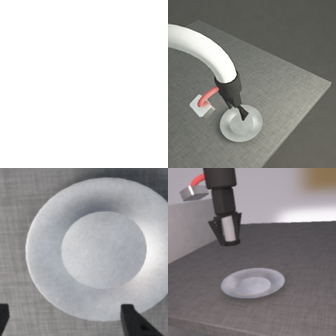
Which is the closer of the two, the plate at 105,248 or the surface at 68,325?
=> The plate at 105,248
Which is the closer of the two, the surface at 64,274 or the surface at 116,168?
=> The surface at 116,168
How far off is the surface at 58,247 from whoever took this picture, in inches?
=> 10.1 in
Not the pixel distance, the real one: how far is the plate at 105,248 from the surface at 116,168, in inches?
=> 3.4 in
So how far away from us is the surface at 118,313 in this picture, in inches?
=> 11.2 in
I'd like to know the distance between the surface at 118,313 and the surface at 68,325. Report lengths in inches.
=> 2.8 in
